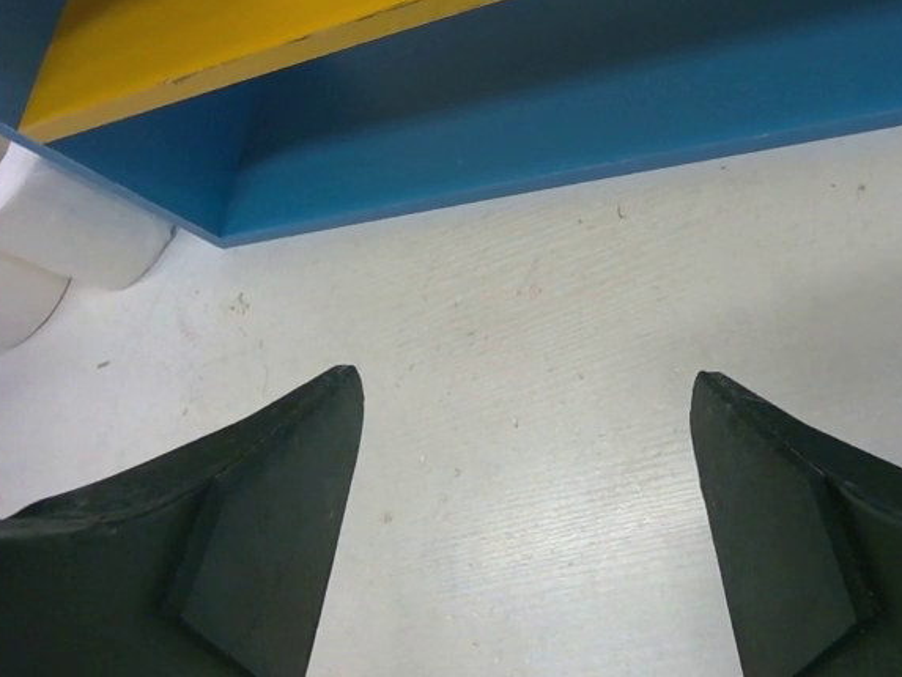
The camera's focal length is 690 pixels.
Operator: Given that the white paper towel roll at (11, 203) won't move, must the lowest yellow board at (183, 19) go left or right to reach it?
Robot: left
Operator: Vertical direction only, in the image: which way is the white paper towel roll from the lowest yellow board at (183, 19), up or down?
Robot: down
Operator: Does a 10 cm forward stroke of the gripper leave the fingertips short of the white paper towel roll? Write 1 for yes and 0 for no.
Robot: 1
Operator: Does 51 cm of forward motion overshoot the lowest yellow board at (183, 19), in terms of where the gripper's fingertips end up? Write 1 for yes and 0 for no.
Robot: 1
